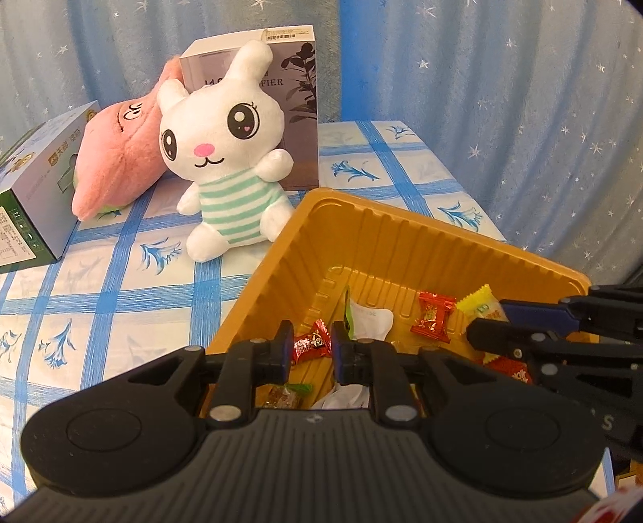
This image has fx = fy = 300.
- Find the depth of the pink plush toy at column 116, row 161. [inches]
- Approximately 11.1 in.
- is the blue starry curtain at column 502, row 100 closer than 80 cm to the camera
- Yes.
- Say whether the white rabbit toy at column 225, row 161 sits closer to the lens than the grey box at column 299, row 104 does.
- Yes.
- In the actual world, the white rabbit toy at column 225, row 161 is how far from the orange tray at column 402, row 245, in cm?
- Approximately 16.2 cm.
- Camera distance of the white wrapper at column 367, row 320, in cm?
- Approximately 23.5 cm.
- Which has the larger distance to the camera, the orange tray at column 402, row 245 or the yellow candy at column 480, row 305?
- The orange tray.
